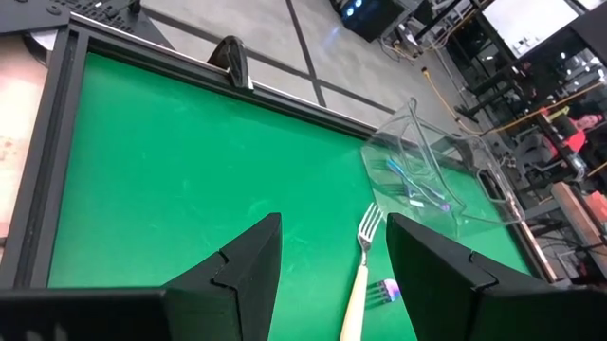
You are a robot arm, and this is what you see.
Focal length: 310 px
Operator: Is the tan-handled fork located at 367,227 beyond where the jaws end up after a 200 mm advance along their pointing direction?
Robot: yes
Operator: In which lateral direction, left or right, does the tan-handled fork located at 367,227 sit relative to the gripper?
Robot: right
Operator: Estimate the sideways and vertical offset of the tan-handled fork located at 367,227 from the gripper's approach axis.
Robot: right by 65 mm / down by 141 mm
